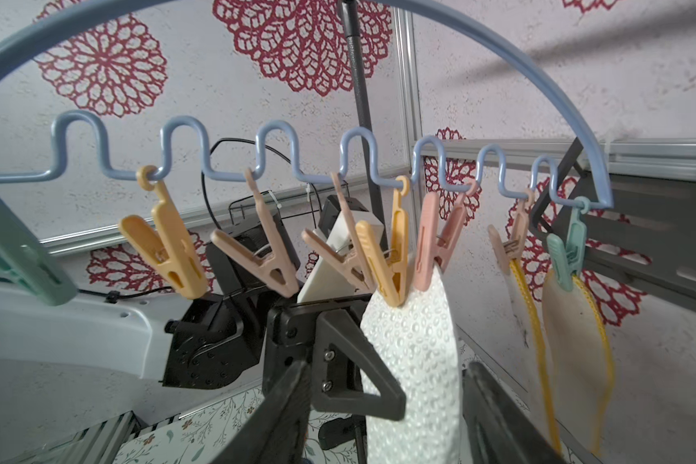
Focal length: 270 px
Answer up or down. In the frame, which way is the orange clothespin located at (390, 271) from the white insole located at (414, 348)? Up.
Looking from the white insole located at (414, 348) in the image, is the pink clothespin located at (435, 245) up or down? Up.
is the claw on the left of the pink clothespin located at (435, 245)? Yes.
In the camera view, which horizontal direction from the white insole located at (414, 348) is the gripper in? Left.
